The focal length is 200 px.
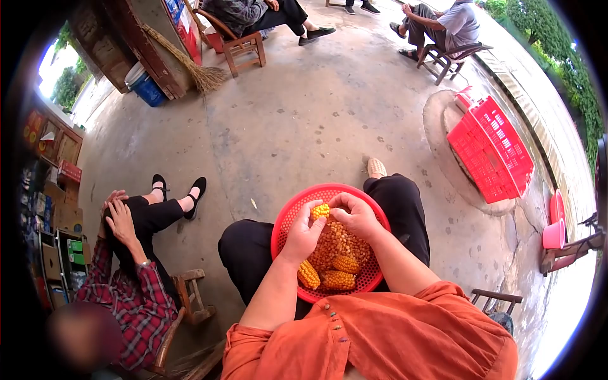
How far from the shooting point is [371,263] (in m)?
0.49

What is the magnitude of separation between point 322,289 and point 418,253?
0.866 ft

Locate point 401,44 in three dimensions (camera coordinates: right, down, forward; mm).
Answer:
(929, -1508, 1542)

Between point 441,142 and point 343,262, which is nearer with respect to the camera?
point 343,262

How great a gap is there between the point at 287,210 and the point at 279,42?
1722 millimetres

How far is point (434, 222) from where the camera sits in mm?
937

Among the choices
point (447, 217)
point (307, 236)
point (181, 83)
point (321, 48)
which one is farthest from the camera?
point (321, 48)

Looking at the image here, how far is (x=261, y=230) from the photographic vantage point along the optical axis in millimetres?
468

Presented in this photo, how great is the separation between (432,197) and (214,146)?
1319mm

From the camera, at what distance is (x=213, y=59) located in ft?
4.61

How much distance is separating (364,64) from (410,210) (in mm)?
1401

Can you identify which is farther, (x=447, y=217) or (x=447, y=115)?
(x=447, y=115)

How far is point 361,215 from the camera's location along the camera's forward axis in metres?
0.41

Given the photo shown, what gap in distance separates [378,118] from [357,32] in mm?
1283

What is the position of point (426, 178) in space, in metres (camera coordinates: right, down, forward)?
(0.652, -0.037, 1.010)

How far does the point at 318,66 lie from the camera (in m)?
1.32

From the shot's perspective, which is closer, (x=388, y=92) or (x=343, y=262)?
(x=343, y=262)

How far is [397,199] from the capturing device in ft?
1.52

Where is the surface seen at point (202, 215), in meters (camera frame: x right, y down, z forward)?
(-0.596, 0.166, 0.903)

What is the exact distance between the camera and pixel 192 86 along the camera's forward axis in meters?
1.18

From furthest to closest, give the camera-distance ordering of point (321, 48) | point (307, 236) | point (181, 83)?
point (321, 48)
point (181, 83)
point (307, 236)

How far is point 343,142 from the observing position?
3.467 ft

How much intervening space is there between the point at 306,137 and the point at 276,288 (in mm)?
850
